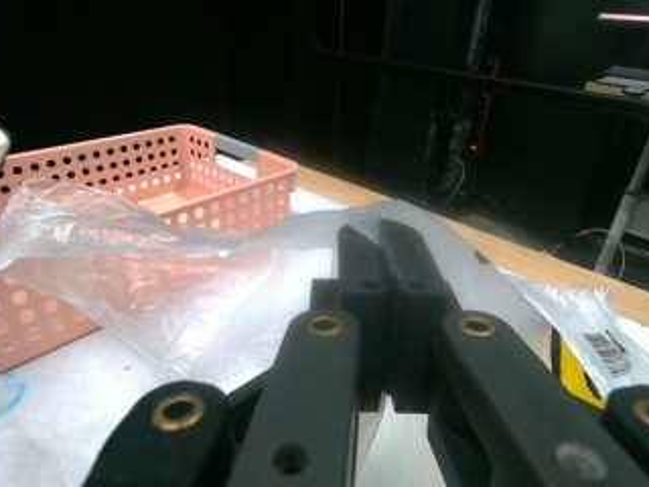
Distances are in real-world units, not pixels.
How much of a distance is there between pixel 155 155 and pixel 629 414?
1.801 feet

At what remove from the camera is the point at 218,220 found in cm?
38.4

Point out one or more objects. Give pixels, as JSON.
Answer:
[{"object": "film", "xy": [94, 234]}]

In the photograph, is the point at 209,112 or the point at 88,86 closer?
the point at 88,86

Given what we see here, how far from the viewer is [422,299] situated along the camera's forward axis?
3.12 inches

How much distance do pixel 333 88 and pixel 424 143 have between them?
0.431 m

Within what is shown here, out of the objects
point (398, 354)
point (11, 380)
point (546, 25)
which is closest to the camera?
point (398, 354)

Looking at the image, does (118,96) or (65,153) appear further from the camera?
(118,96)

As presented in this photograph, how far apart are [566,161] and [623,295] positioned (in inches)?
54.08

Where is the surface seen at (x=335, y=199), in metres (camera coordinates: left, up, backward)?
(-0.015, 0.059, -0.594)

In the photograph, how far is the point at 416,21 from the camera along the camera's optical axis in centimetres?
141.2

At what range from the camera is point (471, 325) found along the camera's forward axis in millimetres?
74

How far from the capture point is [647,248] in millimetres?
1473

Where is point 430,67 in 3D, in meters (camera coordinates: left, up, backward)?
(-0.271, 0.446, -1.108)

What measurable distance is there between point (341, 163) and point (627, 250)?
1.040 meters

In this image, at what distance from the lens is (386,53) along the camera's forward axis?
1.356 meters

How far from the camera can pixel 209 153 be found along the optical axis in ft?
1.721

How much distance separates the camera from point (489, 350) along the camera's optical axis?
0.065 metres
